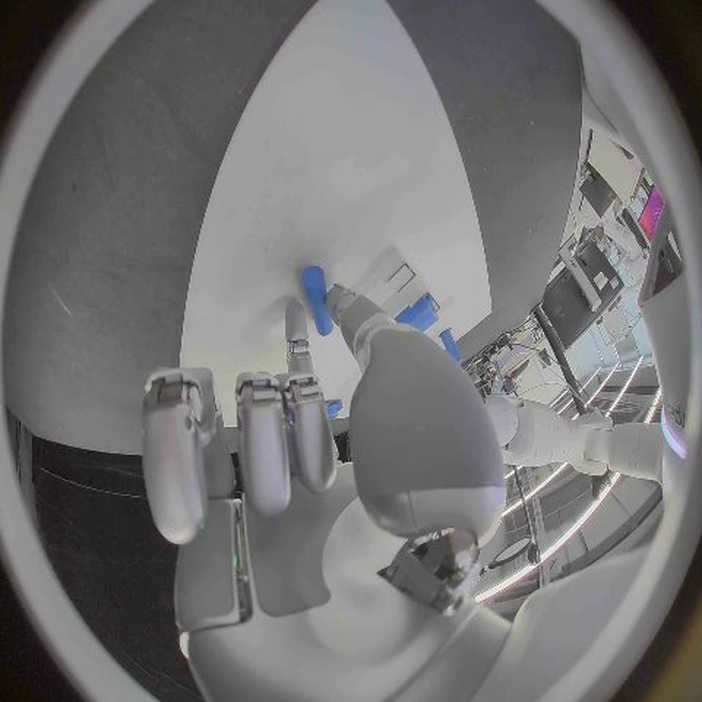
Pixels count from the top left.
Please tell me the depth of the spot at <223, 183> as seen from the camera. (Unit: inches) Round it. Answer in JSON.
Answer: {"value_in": 3}
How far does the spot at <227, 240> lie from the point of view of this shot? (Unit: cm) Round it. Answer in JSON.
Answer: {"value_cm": 9}
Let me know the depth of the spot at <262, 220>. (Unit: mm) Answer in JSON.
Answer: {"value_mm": 87}
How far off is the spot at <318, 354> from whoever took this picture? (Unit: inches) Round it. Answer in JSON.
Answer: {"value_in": 8}
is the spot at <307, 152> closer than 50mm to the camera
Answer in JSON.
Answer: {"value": false}
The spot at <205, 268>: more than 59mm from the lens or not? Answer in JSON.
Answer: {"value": true}
